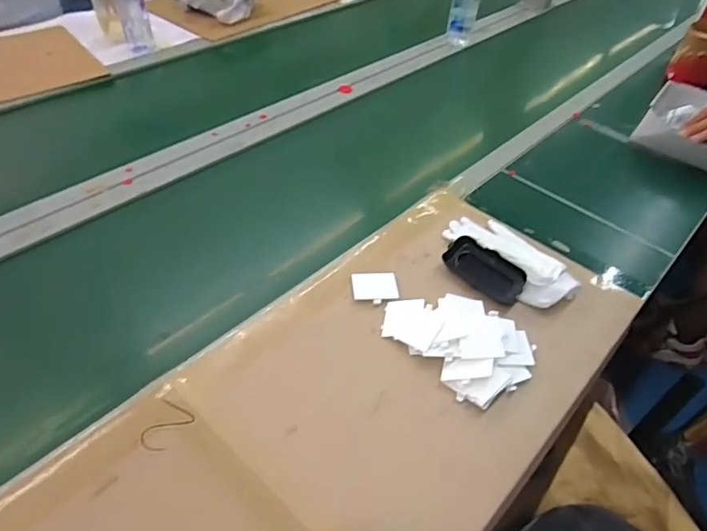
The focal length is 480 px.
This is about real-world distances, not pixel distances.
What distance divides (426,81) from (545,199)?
50.3 cm

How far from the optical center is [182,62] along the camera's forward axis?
112.4cm

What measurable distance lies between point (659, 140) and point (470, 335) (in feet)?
2.073

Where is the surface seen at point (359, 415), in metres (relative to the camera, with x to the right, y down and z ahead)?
(0.007, 0.159, 0.500)

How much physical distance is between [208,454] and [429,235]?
414mm

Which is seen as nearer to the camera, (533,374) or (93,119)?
(533,374)

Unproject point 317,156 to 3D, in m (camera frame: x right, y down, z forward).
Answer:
(-0.069, -0.213, 0.974)

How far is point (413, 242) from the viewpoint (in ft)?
2.273

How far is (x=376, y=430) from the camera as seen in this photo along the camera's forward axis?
0.489 m

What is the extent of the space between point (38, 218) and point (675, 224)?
3.377 feet

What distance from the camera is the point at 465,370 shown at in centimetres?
51.6

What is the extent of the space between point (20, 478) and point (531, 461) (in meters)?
0.483

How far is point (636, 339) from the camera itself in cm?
144.5

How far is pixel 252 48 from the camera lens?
117.4 cm

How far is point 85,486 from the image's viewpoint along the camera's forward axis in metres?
0.428

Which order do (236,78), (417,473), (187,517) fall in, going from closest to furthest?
(187,517) → (417,473) → (236,78)

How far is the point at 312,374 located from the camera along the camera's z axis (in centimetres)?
53.6

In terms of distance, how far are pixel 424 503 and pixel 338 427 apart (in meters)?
0.111

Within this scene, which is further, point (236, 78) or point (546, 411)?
point (236, 78)

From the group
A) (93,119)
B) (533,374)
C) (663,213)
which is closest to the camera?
(533,374)

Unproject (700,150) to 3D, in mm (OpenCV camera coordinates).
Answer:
(615, -201, 836)

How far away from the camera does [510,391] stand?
20.30 inches

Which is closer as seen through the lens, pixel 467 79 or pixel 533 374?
pixel 533 374
